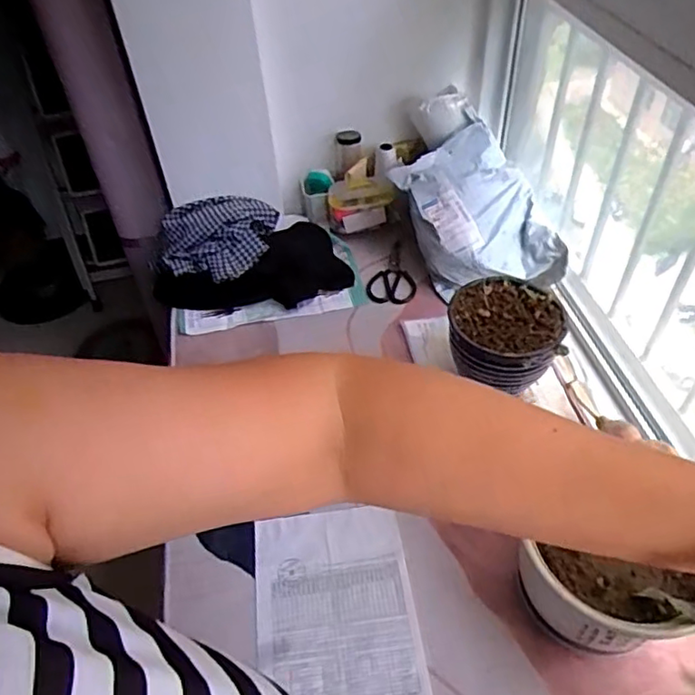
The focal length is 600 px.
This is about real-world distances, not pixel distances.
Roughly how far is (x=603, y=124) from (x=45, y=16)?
3.499ft

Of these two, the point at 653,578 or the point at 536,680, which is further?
the point at 536,680

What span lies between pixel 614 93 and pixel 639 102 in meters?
0.10

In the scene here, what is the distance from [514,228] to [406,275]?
0.24 m

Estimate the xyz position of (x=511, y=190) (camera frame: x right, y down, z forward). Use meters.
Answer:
(0.330, -0.317, 1.204)

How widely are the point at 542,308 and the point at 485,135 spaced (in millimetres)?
493

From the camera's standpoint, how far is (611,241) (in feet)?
3.72

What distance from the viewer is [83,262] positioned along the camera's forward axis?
2160 millimetres

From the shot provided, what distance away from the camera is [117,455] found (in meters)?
0.25

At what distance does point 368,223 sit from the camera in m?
1.32

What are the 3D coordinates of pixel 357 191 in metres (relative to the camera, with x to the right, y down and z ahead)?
(0.023, -0.340, 1.306)

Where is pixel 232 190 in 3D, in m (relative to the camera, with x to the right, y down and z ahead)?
(-0.269, -0.369, 1.400)

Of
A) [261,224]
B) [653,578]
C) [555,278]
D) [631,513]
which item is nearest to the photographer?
[631,513]

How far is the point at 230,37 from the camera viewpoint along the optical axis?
99.1 centimetres

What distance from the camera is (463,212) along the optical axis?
116.0 centimetres

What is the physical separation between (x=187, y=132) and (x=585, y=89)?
0.82 meters

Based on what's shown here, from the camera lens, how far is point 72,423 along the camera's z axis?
0.787ft

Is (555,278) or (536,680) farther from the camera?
(555,278)

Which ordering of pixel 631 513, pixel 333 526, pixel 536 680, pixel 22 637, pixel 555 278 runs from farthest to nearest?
pixel 555 278, pixel 333 526, pixel 536 680, pixel 631 513, pixel 22 637

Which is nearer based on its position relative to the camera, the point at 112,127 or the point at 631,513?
the point at 631,513

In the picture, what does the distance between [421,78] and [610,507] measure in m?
1.27

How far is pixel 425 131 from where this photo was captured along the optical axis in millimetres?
1293

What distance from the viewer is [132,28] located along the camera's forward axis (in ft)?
3.40
